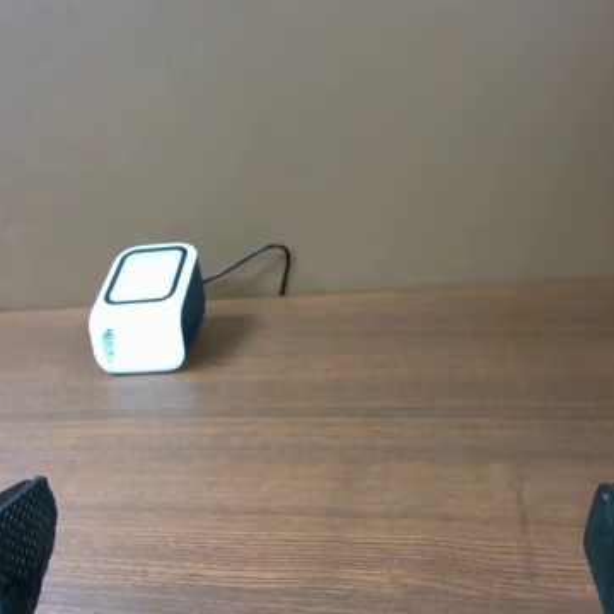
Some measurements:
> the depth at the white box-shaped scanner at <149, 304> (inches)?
19.8 inches.
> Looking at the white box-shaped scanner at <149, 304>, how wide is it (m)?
0.104 metres.
